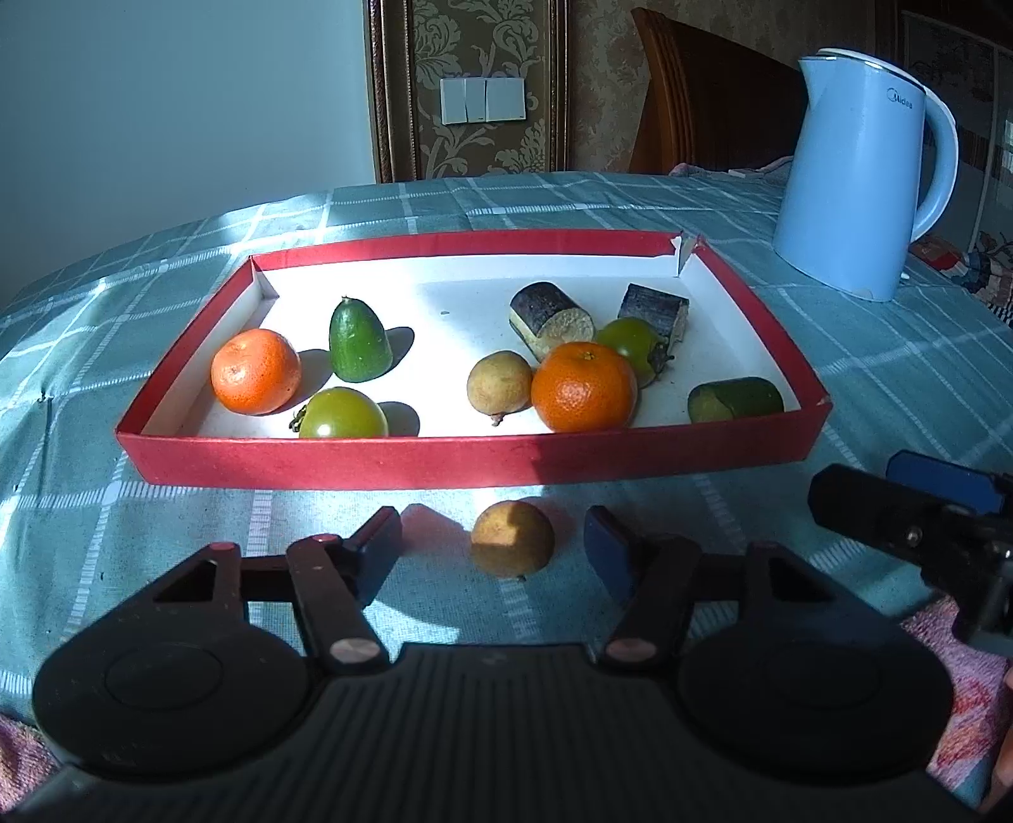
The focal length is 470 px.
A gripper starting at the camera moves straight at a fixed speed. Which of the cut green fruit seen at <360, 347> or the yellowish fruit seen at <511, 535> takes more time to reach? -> the cut green fruit
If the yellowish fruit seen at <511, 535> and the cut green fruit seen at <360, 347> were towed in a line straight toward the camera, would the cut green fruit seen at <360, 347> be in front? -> no
